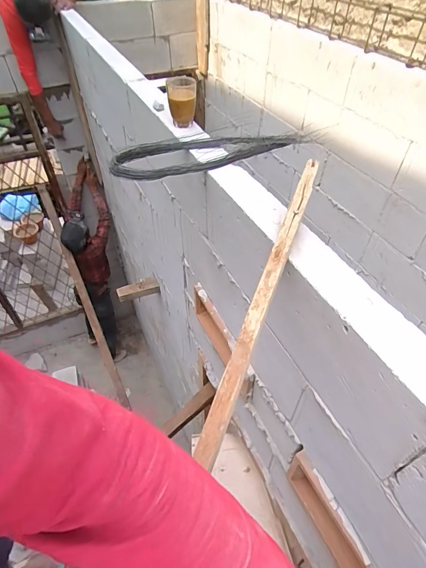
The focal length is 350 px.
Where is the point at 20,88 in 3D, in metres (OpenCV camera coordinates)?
(-1.145, -1.162, 2.096)

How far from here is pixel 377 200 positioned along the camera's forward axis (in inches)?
58.09

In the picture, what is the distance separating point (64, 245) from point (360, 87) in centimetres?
213.9

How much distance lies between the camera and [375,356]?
437 millimetres

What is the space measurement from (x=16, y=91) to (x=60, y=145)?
45.1cm

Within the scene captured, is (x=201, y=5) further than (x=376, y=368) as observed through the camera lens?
Yes

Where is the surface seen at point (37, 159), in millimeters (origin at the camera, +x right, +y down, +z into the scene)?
(-1214, -861, 2433)

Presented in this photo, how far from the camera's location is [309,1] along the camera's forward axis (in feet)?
5.213

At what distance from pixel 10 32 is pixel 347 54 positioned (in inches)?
67.22

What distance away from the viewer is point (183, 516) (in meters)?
0.235

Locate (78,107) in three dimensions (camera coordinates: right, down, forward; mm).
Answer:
(-800, -1051, 2096)

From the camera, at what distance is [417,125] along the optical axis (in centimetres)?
122.7

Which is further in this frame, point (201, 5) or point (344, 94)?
point (201, 5)

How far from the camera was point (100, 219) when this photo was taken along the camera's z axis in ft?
8.834

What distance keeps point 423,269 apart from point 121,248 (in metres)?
2.183

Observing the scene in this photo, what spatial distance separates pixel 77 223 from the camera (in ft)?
8.221

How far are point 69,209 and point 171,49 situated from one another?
1.328 metres

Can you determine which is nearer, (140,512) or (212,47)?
(140,512)

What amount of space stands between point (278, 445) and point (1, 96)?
241.6 centimetres

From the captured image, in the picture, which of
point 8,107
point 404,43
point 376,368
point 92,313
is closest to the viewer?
point 376,368

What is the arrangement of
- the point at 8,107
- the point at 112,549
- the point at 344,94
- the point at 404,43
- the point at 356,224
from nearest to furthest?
the point at 112,549 → the point at 404,43 → the point at 344,94 → the point at 356,224 → the point at 8,107

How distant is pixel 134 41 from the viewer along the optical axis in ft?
7.416

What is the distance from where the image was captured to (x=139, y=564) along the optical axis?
0.733ft
